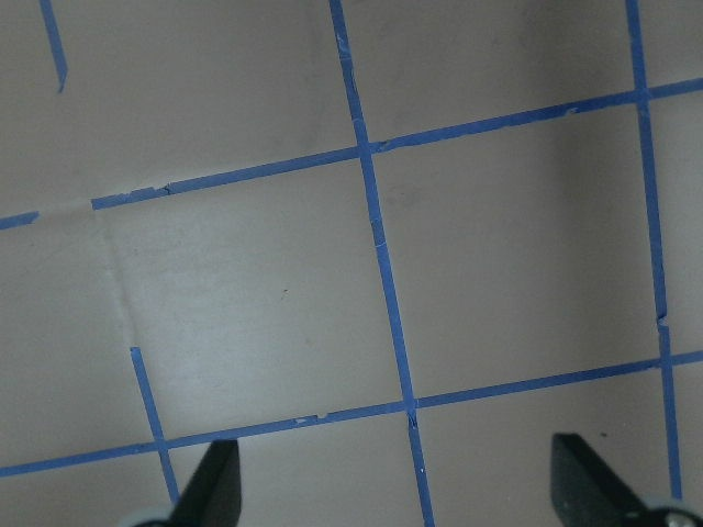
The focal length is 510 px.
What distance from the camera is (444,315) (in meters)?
0.47

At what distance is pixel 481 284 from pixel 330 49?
0.24 metres

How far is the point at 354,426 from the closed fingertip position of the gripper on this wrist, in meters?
0.35

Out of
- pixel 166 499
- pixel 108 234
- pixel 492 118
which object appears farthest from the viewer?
pixel 166 499

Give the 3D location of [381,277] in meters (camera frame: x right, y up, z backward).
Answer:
(0.025, -0.012, -0.465)

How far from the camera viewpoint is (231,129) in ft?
1.47

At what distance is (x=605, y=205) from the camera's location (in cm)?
44.7

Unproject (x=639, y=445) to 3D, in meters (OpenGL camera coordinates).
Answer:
(0.273, -0.174, -0.485)

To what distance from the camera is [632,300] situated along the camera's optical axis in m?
0.46

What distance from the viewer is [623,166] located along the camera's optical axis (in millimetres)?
441

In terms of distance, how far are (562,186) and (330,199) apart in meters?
0.20

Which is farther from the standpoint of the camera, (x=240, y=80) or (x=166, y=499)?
(x=166, y=499)

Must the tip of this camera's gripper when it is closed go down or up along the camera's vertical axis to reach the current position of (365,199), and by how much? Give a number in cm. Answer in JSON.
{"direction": "up", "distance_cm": 11.5}

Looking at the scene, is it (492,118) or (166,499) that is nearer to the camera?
(492,118)

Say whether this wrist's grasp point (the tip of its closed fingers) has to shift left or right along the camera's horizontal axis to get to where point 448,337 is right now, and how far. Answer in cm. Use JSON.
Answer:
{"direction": "right", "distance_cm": 7.6}

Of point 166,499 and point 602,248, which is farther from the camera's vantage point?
point 166,499

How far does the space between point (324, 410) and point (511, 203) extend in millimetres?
258

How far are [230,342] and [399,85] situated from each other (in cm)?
27.8

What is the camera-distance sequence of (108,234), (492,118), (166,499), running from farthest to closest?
1. (166,499)
2. (108,234)
3. (492,118)

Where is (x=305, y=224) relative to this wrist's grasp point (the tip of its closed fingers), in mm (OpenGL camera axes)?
(-55, 93, -299)

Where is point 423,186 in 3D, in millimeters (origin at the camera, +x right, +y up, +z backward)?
(61, 68, -449)

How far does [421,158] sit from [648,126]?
195 mm

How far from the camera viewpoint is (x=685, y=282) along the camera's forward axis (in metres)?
0.46

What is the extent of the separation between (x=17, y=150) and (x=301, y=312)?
29.3 cm

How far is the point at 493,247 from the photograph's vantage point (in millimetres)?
457

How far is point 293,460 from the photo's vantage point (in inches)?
19.69

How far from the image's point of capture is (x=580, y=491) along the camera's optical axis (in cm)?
12.5
